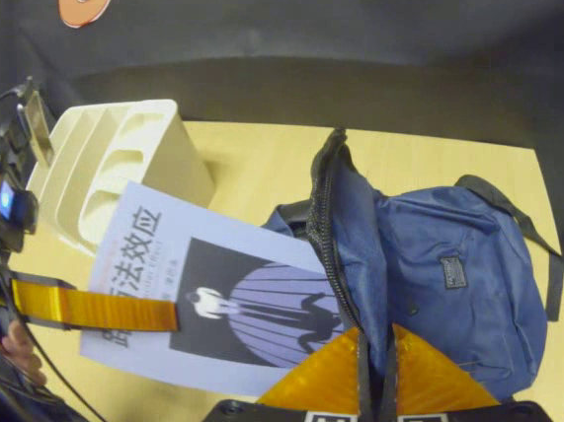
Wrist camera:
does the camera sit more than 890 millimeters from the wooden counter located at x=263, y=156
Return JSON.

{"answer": false}

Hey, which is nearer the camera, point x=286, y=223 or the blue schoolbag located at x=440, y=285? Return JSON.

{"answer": "blue schoolbag located at x=440, y=285"}

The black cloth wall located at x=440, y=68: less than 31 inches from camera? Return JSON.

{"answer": true}

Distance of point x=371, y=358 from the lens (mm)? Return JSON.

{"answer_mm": 109}

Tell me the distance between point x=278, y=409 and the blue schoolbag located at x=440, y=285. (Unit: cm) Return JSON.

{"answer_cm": 33.7}

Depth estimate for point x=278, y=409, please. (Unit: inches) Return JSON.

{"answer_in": 2.9}

